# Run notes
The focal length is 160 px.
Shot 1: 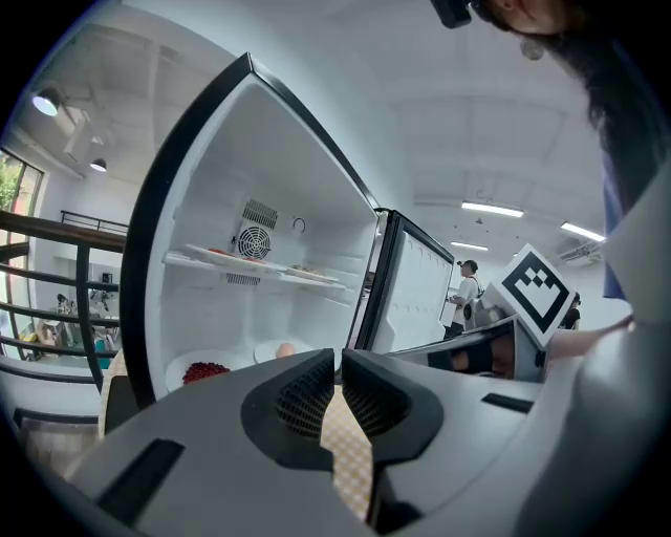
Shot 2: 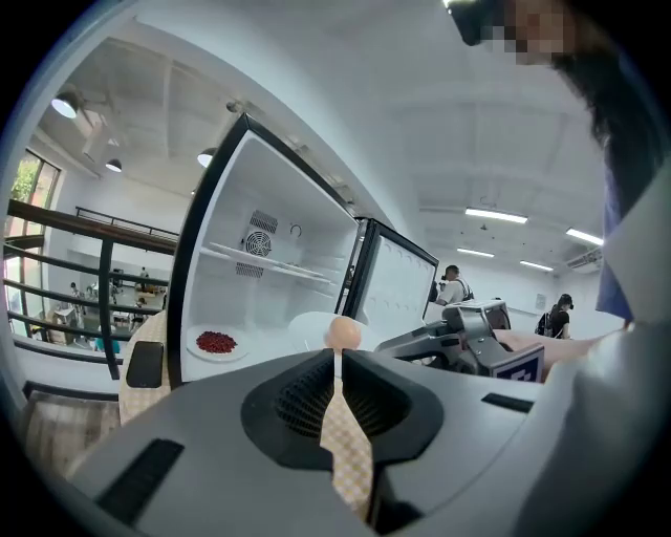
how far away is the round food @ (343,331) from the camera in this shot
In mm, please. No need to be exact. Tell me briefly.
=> The round food @ (343,331) sits about 197 millimetres away.
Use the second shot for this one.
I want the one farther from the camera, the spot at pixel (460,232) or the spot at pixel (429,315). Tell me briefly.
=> Probably the spot at pixel (460,232).
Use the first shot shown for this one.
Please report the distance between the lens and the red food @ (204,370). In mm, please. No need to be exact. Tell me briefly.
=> Its depth is about 200 millimetres.
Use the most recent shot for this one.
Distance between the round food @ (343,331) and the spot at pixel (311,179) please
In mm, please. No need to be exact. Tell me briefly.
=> I'd say 293 millimetres.
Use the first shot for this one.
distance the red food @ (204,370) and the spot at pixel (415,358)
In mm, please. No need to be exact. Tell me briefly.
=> My estimate is 322 millimetres.
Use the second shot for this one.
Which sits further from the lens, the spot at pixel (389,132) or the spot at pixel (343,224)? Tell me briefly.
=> The spot at pixel (389,132) sits farther back.
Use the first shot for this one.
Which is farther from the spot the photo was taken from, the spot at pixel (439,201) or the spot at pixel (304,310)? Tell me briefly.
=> My answer is the spot at pixel (439,201).
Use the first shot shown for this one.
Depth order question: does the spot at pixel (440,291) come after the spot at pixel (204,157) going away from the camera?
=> Yes
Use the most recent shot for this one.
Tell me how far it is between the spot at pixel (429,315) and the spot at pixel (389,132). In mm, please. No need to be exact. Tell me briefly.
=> My estimate is 2764 millimetres.
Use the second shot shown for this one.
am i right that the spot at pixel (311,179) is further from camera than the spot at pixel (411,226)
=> No
